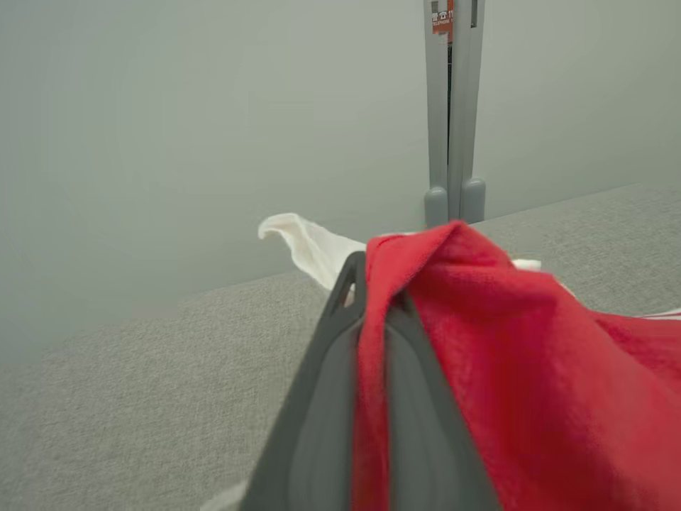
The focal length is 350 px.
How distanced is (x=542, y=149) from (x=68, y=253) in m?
0.77

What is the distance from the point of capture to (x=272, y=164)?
19.74 inches

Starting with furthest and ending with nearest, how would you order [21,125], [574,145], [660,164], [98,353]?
[660,164] > [574,145] > [21,125] > [98,353]

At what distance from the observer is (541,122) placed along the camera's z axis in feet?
1.69

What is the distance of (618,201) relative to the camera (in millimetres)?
284

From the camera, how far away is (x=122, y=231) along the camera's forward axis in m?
0.54

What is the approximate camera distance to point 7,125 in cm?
42.1

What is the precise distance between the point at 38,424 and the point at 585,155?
75.2cm

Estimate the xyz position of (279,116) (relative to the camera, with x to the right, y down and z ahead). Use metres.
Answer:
(-0.080, -0.185, 0.459)

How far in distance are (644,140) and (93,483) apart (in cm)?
82.1

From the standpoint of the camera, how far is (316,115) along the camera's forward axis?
464mm

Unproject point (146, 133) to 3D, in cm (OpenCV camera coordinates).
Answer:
(-25.0, -15.7, 45.1)

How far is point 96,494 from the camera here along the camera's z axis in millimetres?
178

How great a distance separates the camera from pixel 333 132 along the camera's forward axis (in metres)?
0.48

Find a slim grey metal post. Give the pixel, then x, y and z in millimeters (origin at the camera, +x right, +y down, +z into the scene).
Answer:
(457,106), at (169, -214, 484)

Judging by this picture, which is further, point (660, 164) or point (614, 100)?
point (660, 164)

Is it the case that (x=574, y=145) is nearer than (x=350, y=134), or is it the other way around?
(x=350, y=134)

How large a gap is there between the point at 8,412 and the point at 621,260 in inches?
16.77
